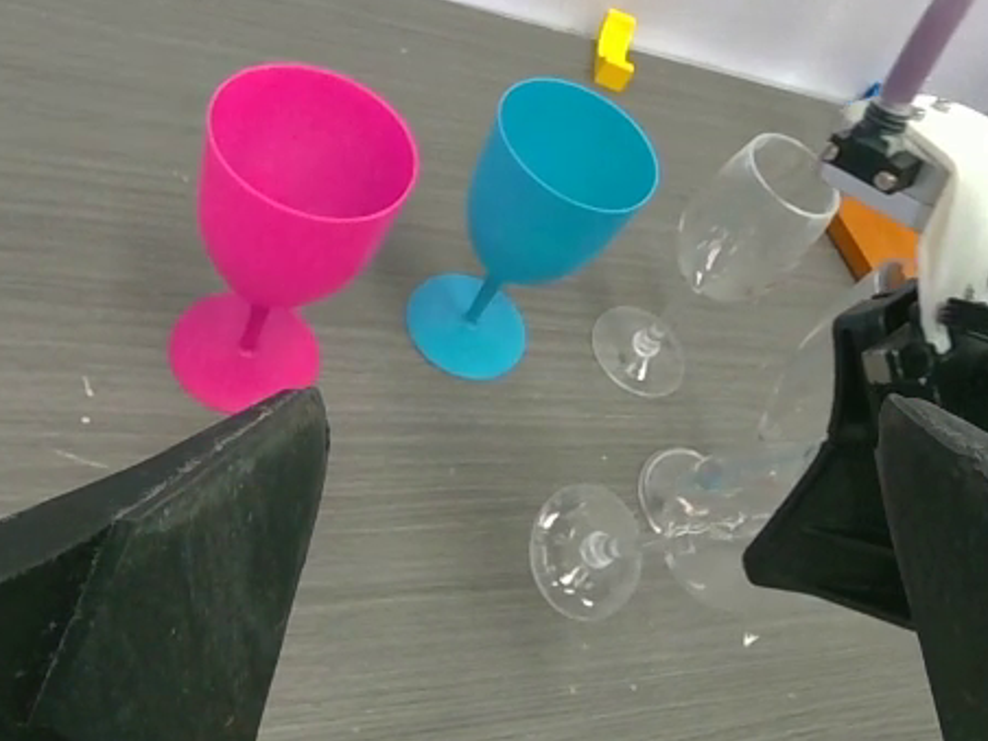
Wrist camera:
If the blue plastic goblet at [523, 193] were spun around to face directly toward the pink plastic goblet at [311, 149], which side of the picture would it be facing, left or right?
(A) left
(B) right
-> A
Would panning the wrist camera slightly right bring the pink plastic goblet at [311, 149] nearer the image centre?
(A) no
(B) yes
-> A
